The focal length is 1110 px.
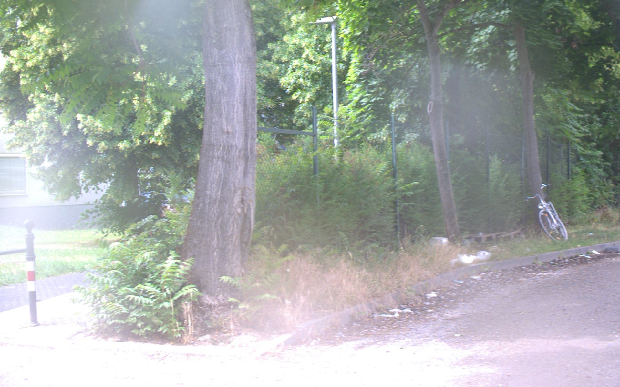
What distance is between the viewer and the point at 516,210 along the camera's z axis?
21.1 meters

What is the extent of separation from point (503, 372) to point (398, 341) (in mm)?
1664

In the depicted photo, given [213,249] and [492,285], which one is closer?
[213,249]

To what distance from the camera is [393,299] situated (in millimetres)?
11316

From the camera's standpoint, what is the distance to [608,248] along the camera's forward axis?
17868 mm

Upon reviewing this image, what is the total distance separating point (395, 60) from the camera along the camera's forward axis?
2050cm

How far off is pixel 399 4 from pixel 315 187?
12.1 ft

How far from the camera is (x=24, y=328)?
1097cm

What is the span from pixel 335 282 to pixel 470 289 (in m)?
3.41

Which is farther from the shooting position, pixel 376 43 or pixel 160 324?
pixel 376 43

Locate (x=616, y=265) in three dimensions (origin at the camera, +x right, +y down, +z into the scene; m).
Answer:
(4.43, 1.09, 15.89)

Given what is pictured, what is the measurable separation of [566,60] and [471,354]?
49.0 feet

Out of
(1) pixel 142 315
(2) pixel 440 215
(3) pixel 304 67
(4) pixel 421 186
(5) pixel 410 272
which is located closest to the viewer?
(1) pixel 142 315

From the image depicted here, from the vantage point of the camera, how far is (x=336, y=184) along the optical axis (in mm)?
13294

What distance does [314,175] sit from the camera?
12.7m

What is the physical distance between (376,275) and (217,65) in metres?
3.02

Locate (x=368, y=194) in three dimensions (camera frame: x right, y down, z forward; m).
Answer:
(0.75, 0.06, 13.64)

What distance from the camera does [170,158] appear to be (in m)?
24.9

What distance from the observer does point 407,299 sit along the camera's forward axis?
11.8m

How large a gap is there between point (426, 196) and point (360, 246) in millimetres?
2836

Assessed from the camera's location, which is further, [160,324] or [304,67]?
[304,67]

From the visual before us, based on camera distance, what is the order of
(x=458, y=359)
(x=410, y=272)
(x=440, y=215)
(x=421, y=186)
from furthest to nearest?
(x=440, y=215) → (x=421, y=186) → (x=410, y=272) → (x=458, y=359)

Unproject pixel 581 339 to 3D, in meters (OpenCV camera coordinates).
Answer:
(2.37, 1.29, 9.60)
